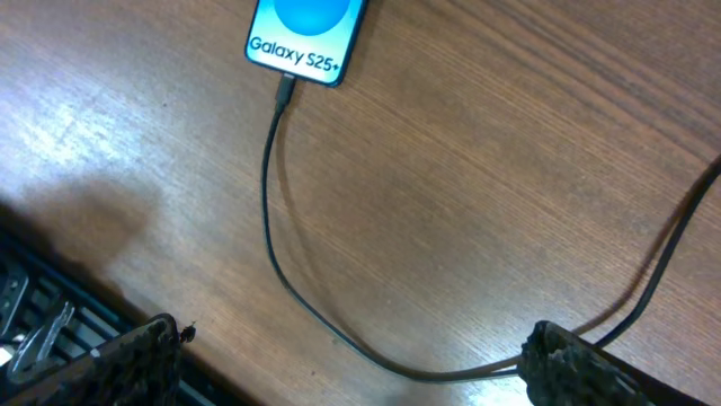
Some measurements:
1. farther from camera: the spot at column 202, row 244 than the spot at column 612, row 246?
yes
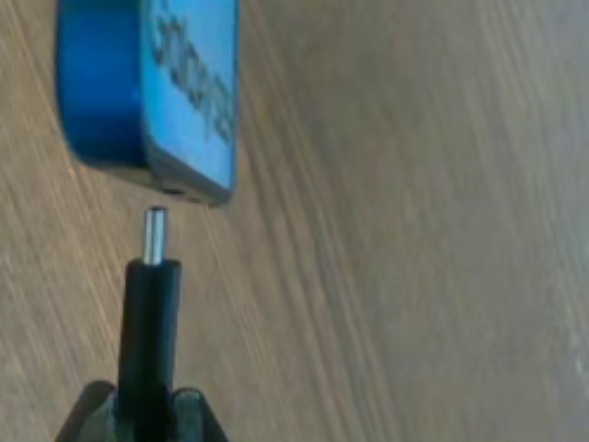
2. farther from camera: the spot at column 88, row 31 than the spot at column 384, row 206?
no
